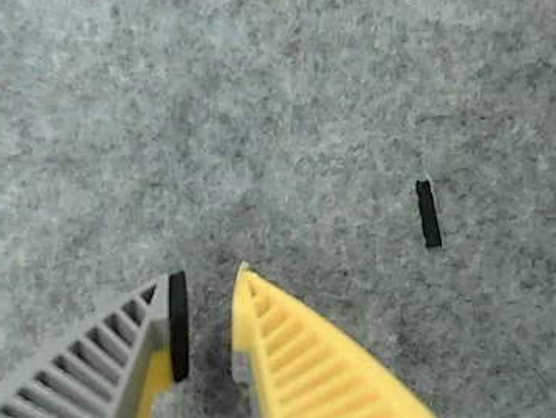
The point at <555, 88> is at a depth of 13.5 cm.
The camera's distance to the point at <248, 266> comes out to 13.0 cm.
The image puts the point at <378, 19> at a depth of 13.3 cm.
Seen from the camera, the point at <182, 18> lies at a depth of 13.1 cm.
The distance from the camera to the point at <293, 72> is 13.2 cm.
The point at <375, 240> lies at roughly 13.2 cm from the camera.
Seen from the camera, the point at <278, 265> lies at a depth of 13.0 cm.
